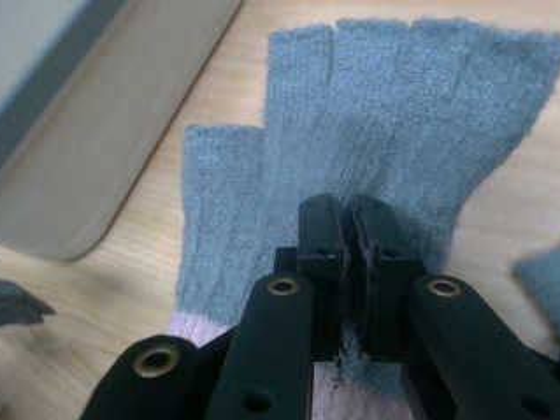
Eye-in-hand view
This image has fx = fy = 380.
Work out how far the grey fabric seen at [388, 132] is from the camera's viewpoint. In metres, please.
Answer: 0.098 metres
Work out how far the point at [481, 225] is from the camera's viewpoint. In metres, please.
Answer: 0.165 metres
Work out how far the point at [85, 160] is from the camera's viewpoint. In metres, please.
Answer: 0.207 metres
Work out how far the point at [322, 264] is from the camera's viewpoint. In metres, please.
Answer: 0.073 metres
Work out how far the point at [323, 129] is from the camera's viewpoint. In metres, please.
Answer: 0.107 metres
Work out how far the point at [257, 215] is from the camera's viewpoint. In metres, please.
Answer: 0.114 metres
